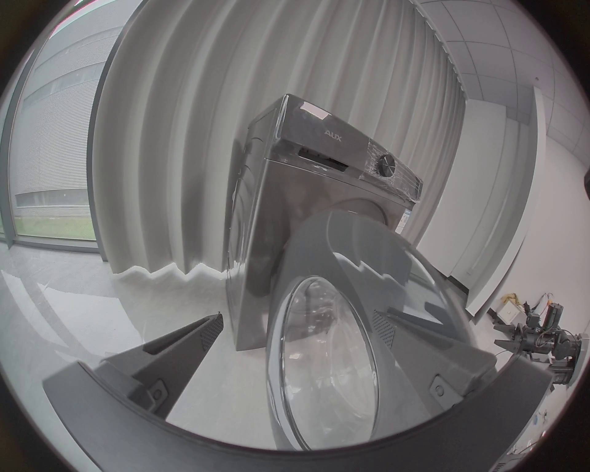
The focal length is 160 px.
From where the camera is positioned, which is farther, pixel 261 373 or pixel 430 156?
pixel 430 156

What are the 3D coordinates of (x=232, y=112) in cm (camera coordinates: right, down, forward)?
(-26.6, -53.1, 55.6)

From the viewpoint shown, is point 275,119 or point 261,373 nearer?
point 275,119

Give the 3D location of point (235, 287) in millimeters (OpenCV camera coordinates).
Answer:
(-180, 163, 466)

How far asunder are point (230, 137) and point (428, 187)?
2139 mm

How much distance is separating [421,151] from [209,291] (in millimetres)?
2073

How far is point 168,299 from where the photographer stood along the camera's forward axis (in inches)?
25.34

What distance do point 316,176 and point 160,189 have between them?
73.8 centimetres

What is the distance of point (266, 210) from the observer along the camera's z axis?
0.304m

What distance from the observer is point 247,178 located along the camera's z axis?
0.396 meters

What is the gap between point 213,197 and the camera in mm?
719

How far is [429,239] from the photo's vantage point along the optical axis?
2.009 meters

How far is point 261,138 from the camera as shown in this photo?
307 mm

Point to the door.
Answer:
(344, 319)

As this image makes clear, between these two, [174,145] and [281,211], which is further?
[174,145]

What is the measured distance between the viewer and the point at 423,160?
4.076 ft

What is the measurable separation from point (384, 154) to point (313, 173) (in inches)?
8.57

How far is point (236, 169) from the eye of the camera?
0.674 meters
